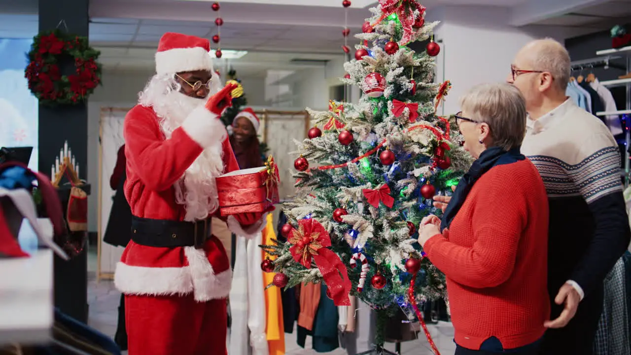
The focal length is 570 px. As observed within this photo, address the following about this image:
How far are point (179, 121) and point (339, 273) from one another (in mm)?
949

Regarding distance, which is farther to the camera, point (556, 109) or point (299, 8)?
point (299, 8)

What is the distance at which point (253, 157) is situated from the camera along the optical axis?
4902 mm

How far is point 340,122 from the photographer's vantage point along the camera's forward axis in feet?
8.71

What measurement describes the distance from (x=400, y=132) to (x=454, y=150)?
0.96 feet

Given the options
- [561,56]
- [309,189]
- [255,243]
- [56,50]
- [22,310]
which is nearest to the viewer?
[22,310]

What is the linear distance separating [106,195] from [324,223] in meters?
5.40

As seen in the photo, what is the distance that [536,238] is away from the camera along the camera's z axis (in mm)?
1600

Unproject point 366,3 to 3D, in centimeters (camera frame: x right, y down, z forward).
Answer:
(46, -159, 520)

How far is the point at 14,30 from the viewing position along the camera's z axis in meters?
6.85

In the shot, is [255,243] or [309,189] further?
[255,243]

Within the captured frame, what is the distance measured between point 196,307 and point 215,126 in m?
0.67

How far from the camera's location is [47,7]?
4.73m

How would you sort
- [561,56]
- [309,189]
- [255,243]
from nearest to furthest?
[561,56]
[309,189]
[255,243]

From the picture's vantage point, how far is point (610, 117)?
4973 mm

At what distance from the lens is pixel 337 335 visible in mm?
3795

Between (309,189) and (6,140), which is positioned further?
(6,140)

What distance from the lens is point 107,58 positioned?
27.7 ft

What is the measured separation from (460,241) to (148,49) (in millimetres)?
7086

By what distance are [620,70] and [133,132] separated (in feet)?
16.5

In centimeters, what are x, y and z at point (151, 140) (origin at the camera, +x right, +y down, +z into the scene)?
(-57, -13, 198)

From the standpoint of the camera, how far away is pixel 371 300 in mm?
2656

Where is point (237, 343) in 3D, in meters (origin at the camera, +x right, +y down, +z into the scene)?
(-0.47, 1.00, 3.46)
